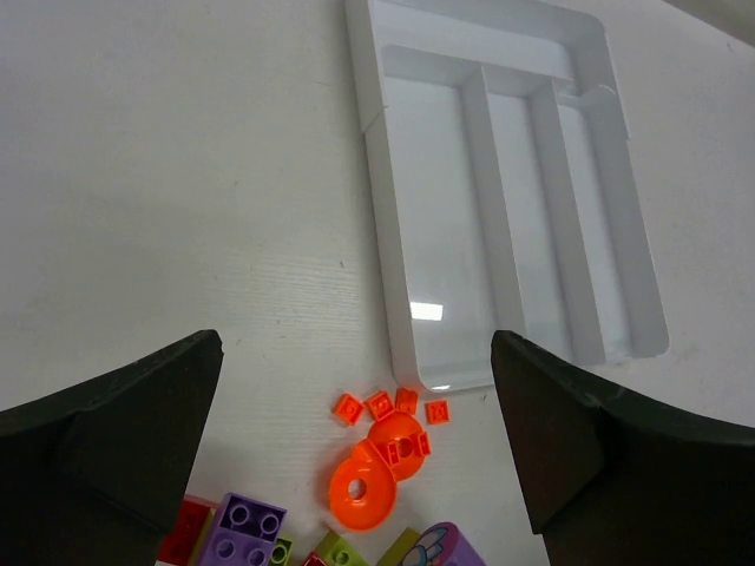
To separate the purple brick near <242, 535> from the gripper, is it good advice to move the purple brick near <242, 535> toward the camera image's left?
yes

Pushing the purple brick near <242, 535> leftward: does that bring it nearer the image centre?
no

